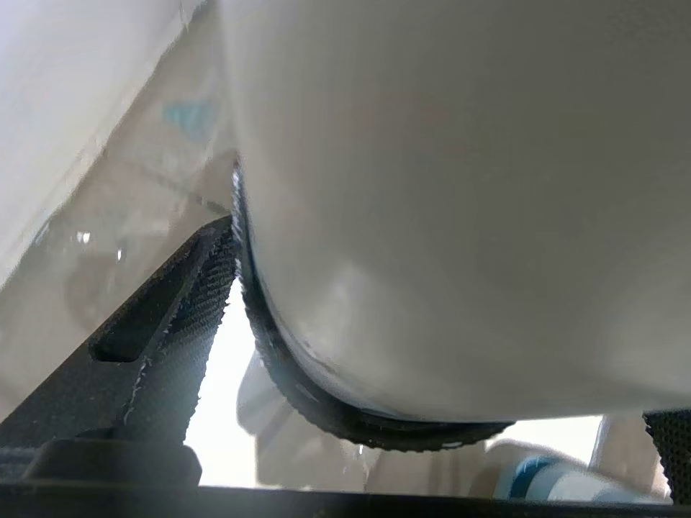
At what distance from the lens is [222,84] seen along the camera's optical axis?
264mm

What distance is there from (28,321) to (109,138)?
0.099m

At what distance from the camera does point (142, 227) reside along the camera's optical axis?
243 millimetres

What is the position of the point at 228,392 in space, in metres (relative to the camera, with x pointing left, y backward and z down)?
(0.058, -0.232, 0.066)

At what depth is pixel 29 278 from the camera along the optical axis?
0.759ft

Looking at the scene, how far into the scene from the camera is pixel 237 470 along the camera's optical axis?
22.2cm

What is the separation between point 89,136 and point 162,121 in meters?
0.036

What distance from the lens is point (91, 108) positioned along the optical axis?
0.231m

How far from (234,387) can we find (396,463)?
9.1 cm

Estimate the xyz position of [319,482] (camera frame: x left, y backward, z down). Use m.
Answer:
(0.012, -0.224, 0.108)

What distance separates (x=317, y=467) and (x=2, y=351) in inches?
6.18

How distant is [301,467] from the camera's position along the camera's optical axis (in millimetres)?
226

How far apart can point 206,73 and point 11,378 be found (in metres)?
0.182

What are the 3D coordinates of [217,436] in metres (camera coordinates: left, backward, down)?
(0.061, -0.225, 0.085)

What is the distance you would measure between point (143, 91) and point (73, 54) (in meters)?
0.050

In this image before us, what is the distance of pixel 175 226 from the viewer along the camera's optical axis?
246mm

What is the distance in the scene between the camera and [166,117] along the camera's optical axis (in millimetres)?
256

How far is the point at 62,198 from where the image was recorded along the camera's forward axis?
0.785 feet
